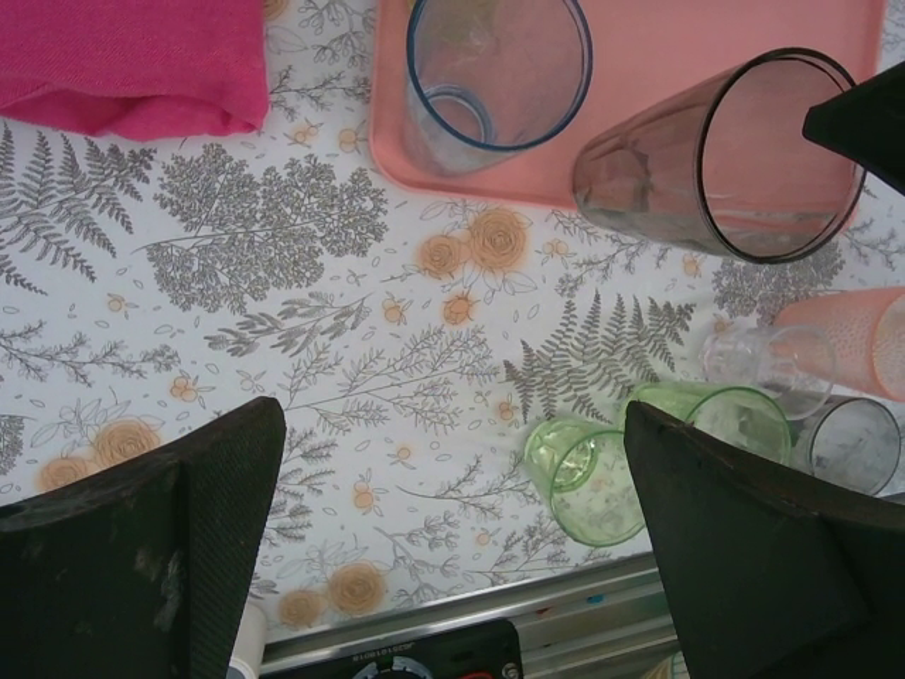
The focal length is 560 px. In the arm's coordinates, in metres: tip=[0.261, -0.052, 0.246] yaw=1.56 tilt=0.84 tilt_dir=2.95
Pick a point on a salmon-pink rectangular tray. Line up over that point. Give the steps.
Salmon-pink rectangular tray: at (658, 48)
Spot straight below the gripper: (388, 351)
Offset right in the picture: about 0.195 m
Offset up in the picture: about 0.218 m
Picture right, in the arm's axes = (cos(yaw), sin(yaw)) = (cos(1.56), sin(1.56)) = (0.011, 1.000)
Picture up, in the arm's axes = (-sin(yaw), cos(yaw)) = (-1.000, 0.011)
Move = offset right * picture right + offset up * picture up = 0.195 * (0.011, 1.000) + 0.218 * (-1.000, 0.011) = (-0.216, 0.197) m
New position = tip + move = (0.261, -0.052) + (-0.216, 0.197) = (0.045, 0.145) m
Distance to move = sqrt((-0.216)^2 + 0.197^2) = 0.292 m
Lined up before the move (within 0.02 m)? 0.292 >= 0.02, so no
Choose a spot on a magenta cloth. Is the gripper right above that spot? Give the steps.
Magenta cloth: at (136, 70)
Spot straight below the gripper: (388, 351)
Offset right in the picture: about -0.142 m
Offset up in the picture: about 0.161 m
Picture right, in the arm's axes = (cos(yaw), sin(yaw)) = (cos(1.56), sin(1.56)) = (0.011, 1.000)
Picture up, in the arm's axes = (-sin(yaw), cos(yaw)) = (-1.000, 0.011)
Move = offset right * picture right + offset up * picture up = -0.142 * (0.011, 1.000) + 0.161 * (-1.000, 0.011) = (-0.163, -0.140) m
New position = tip + move = (0.261, -0.052) + (-0.163, -0.140) = (0.098, -0.192) m
Distance to move = sqrt((-0.163)^2 + (-0.140)^2) = 0.215 m
Lined up (within 0.02 m)? 0.215 >= 0.02, so no
